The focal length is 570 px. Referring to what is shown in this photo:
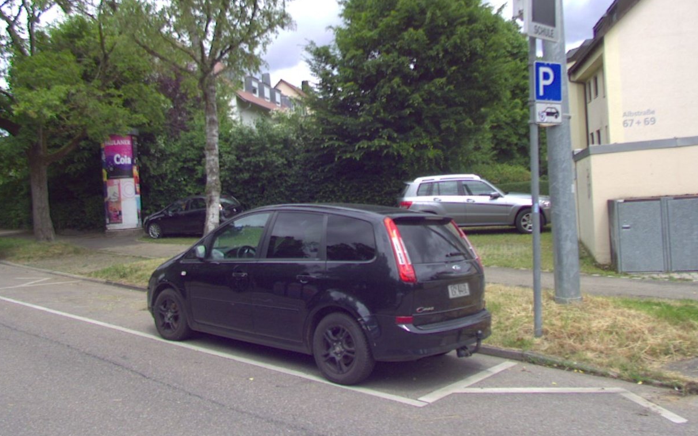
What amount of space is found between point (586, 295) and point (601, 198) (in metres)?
4.18

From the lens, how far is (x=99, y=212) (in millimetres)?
25003

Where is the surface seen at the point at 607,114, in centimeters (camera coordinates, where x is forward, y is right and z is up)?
(2586, 1113, 437)

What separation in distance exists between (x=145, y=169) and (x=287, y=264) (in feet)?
69.7

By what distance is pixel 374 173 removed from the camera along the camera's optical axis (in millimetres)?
23927

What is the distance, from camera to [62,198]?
2569cm

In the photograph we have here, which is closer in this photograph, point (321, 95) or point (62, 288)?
point (62, 288)

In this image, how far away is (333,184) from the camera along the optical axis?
24183 mm

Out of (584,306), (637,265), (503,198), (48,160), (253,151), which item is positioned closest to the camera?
(584,306)

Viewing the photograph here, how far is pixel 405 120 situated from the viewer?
76.1 feet

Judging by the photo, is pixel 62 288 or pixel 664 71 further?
pixel 664 71

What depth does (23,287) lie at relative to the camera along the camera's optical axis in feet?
39.5

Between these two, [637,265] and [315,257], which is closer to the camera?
[315,257]

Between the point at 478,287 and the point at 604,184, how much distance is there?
6.67m

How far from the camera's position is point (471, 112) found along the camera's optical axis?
2382cm

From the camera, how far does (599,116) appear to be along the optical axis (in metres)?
29.6

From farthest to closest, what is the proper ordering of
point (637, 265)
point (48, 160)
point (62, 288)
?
point (48, 160) → point (62, 288) → point (637, 265)

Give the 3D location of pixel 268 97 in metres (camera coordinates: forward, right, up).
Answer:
(45.42, -6.56, 9.39)

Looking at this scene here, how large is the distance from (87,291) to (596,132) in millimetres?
26954

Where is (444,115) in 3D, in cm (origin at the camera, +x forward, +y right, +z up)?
(2313, 375, 398)

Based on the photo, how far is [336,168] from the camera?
24232mm

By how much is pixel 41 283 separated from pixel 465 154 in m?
16.6

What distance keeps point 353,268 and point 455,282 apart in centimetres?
91
